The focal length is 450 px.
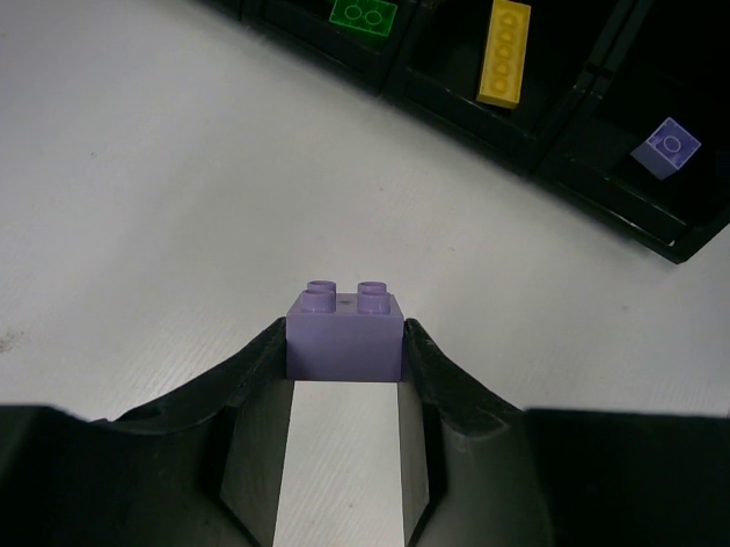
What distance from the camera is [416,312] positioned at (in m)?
0.31

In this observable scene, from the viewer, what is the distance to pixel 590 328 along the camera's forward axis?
31.8cm

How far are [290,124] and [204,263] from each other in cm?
12.3

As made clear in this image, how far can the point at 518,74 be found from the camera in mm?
352

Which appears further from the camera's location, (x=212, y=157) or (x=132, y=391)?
(x=212, y=157)

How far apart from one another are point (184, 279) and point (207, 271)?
16mm

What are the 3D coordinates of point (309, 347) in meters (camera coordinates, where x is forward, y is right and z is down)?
(0.122, -0.015, 0.020)

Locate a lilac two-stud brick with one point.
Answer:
(344, 329)

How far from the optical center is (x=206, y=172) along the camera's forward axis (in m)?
0.33

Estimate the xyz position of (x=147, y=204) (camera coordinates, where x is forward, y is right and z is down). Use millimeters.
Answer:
(318, -154, -49)

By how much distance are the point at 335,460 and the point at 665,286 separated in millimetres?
266

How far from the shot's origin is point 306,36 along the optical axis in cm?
32.6

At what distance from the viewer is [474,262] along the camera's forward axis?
32.5 centimetres

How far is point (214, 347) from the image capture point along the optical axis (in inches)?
11.63

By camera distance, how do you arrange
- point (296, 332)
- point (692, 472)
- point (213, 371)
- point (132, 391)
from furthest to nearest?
point (132, 391)
point (296, 332)
point (213, 371)
point (692, 472)

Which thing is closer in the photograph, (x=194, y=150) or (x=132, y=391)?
(x=132, y=391)

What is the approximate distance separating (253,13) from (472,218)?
218mm

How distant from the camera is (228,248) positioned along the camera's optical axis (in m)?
0.31

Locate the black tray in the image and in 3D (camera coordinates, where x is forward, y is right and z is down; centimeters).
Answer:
(457, 109), at (31.2, 6.3, -11.2)
